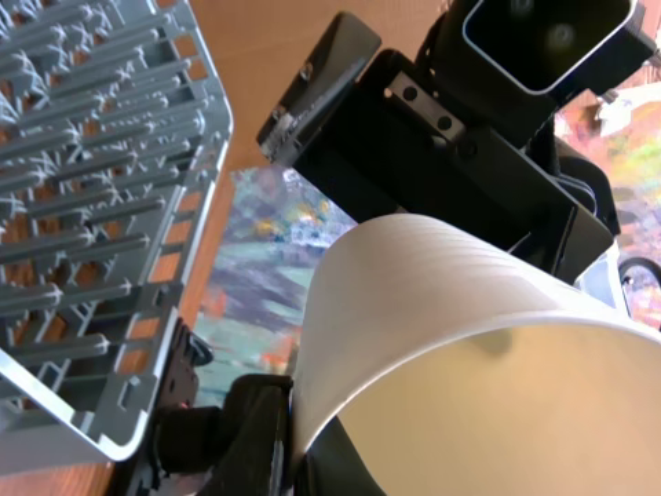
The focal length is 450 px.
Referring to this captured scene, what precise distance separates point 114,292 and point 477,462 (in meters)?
0.283

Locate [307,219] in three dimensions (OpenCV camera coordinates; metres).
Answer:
(-0.045, -0.054, 0.860)

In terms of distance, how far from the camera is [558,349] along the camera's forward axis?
4.82 inches

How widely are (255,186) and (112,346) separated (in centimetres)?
55.0

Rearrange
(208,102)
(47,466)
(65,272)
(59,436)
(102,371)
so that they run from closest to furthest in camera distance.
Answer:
(59,436) → (47,466) → (102,371) → (65,272) → (208,102)

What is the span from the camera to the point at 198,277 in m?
0.673

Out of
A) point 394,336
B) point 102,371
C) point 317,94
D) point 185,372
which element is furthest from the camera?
point 185,372

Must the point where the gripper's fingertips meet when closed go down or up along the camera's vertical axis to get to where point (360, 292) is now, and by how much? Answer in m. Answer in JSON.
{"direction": "up", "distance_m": 0.025}

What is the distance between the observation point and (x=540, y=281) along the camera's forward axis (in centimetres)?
8.6

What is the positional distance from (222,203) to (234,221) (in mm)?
42

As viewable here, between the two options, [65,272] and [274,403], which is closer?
[274,403]

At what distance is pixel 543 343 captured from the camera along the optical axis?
12.6 centimetres

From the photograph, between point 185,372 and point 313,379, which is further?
point 185,372

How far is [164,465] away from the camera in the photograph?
1.320 ft

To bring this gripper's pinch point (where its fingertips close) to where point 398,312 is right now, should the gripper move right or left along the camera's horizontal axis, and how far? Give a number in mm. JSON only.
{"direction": "right", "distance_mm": 21}

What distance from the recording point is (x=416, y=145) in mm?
194

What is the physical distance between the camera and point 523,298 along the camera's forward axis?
0.077m

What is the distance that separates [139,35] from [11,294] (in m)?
0.355

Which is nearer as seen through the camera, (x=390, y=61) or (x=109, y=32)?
(x=390, y=61)

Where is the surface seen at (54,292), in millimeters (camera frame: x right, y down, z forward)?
(-168, 27, 258)

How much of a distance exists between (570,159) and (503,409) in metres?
0.182

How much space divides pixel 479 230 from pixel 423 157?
40 mm

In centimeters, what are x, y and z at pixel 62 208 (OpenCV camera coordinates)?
(-22.6, -3.3, 35.8)

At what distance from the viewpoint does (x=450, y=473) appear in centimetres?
12.6

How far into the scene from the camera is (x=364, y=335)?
0.080m

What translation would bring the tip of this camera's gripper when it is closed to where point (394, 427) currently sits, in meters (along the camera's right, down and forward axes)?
(0.028, 0.019, 0.038)

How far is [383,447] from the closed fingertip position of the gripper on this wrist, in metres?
0.048
